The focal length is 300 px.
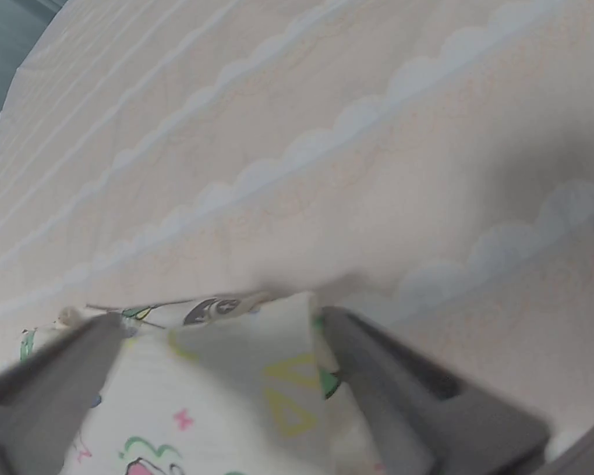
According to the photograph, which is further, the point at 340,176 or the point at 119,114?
the point at 119,114

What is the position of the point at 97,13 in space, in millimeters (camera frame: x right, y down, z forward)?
(-353, -405, 370)

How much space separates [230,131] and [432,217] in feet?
0.374

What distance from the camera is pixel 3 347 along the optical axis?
25.9 cm

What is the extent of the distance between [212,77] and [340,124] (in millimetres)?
104

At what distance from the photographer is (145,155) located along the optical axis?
0.644ft

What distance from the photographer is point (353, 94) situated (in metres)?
0.134

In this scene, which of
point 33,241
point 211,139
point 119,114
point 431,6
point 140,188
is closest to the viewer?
point 431,6

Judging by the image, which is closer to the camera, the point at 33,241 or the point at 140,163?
the point at 140,163

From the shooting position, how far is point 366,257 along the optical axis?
123mm

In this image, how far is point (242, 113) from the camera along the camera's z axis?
162mm

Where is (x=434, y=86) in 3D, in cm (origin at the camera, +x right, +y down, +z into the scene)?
(6.2, -6.0, 11.9)

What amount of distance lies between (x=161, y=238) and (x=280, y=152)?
90 mm

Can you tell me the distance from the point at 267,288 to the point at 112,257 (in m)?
0.127

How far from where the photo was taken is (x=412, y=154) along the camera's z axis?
0.120 metres

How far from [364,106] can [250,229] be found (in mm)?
78

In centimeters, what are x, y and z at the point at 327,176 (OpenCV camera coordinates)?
(1.4, -2.6, 13.5)

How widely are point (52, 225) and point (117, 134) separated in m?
0.129

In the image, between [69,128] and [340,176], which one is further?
[69,128]

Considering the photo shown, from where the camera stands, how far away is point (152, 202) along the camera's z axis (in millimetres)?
182

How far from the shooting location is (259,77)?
16.2 cm

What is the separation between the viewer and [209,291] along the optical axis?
14.9 centimetres

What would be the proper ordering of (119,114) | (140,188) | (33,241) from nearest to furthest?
(140,188)
(119,114)
(33,241)
